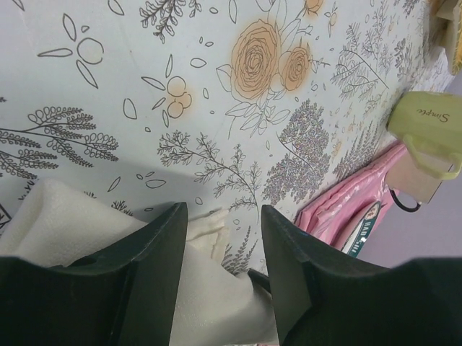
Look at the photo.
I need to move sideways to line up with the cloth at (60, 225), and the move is 2.2 in left.
